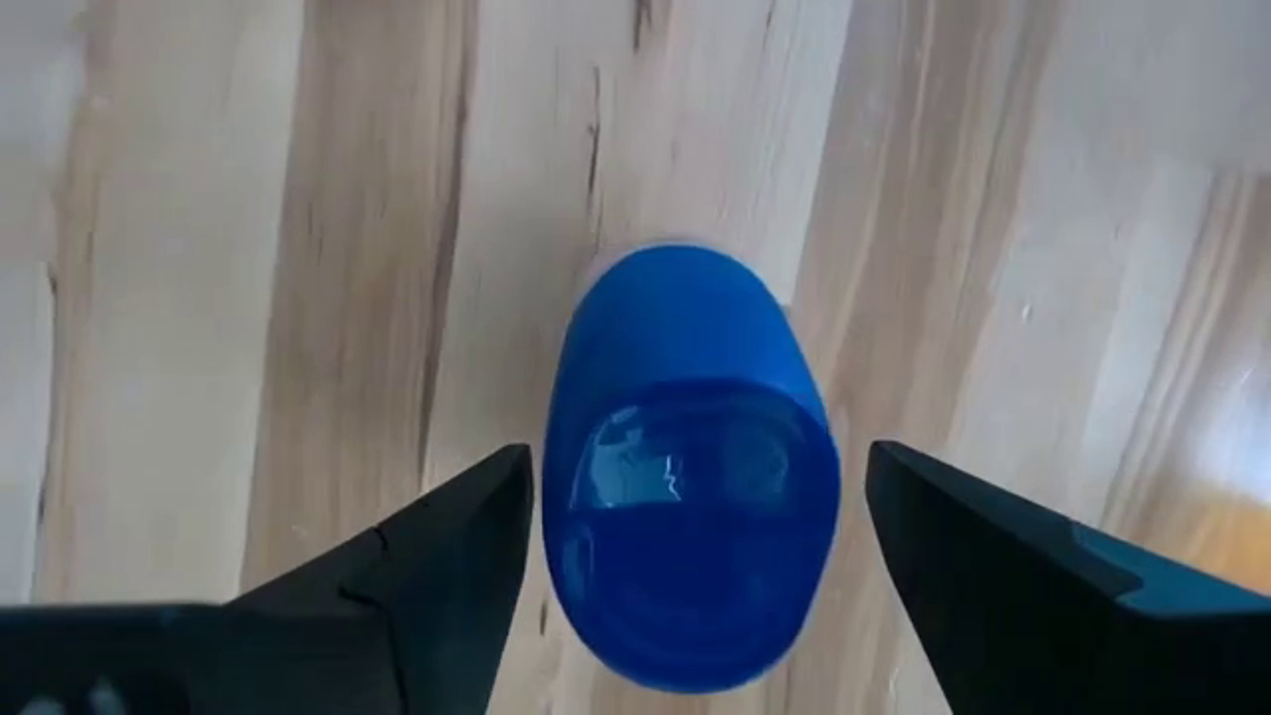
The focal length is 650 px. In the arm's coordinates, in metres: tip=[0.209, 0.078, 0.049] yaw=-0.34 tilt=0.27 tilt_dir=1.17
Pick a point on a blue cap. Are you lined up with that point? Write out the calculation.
Blue cap: at (692, 487)
Spot straight below the gripper: (712, 469)
Offset right in the image: about -0.005 m
Offset up in the image: about 0.002 m
Image right, in the arm's axes = (cos(yaw), sin(yaw)) = (cos(-0.34), sin(-0.34)) = (0.943, -0.333)
Image up, in the arm's axes = (-sin(yaw), cos(yaw)) = (0.333, 0.943)
Move = offset right * image right + offset up * image up = -0.005 * (0.943, -0.333) + 0.002 * (0.333, 0.943) = (-0.004, 0.004) m
New position = tip + move = (0.209, 0.078) + (-0.004, 0.004) = (0.205, 0.082) m
Distance to move = sqrt((-0.004)^2 + 0.004^2) = 0.006 m
Lined up (within 0.02 m)? 0.006 < 0.02, so yes
